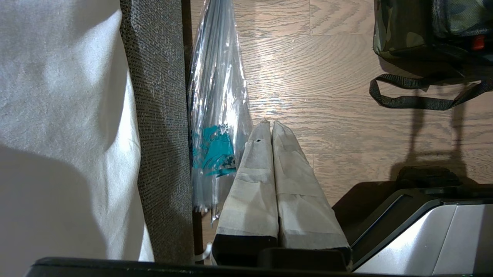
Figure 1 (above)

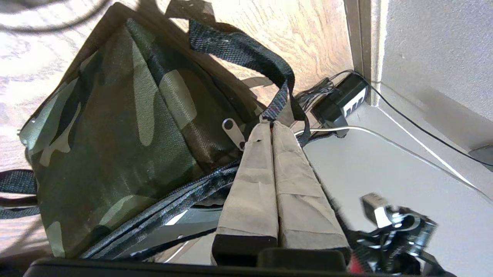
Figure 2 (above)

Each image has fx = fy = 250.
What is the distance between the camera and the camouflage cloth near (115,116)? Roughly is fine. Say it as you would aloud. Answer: twenty-one centimetres
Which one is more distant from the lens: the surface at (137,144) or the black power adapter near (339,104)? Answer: the black power adapter near (339,104)
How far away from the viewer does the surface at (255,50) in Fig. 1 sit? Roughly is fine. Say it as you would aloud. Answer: fifty-six centimetres
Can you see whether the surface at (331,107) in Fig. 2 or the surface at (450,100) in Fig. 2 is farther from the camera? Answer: the surface at (331,107) in Fig. 2
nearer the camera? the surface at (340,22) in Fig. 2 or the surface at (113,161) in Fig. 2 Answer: the surface at (113,161) in Fig. 2
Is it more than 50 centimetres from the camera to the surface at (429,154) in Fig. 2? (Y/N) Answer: Y
